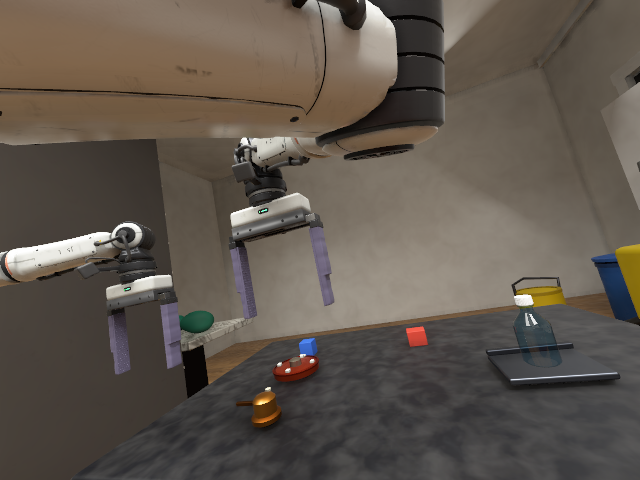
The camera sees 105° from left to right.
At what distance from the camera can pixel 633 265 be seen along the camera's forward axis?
185.4cm

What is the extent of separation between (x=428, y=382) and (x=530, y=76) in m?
5.42

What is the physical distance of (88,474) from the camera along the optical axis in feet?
1.52

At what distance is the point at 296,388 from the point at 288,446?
0.723 ft

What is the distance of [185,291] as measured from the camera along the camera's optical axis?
168.58 inches

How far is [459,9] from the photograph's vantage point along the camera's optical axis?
2732mm

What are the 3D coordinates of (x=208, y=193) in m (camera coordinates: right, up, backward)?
(-2.476, 1.033, -5.454)

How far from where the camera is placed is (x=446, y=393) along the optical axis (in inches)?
19.05

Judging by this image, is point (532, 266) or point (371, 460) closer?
point (371, 460)

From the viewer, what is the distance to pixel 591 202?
3561 mm

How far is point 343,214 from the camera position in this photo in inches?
183.27

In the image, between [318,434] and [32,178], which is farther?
[32,178]

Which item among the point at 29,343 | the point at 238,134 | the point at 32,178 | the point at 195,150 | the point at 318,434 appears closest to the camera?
the point at 238,134

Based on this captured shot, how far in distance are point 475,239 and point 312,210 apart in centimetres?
286.2

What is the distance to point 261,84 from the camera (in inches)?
3.57

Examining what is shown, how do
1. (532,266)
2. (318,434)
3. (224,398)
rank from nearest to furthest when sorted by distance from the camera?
(318,434) → (224,398) → (532,266)

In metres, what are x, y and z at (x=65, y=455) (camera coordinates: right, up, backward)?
(-1.061, -0.898, -1.023)

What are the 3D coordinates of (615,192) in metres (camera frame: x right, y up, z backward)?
(3.811, 0.613, -3.167)

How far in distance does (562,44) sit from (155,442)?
5.65 m

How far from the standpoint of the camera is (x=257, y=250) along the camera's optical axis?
5157 millimetres

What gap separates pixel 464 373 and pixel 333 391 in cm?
29.8

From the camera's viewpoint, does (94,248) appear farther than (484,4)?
No

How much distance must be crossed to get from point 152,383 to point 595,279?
5.31 m
